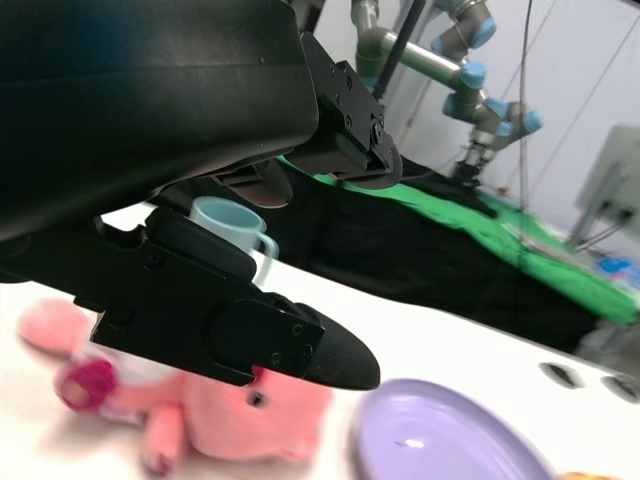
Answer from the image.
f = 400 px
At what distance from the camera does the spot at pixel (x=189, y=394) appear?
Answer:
approx. 10.3 inches
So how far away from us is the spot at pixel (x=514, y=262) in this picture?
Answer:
approx. 36.1 inches
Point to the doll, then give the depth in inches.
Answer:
(x=200, y=415), 10.2 inches
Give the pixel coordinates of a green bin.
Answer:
not visible
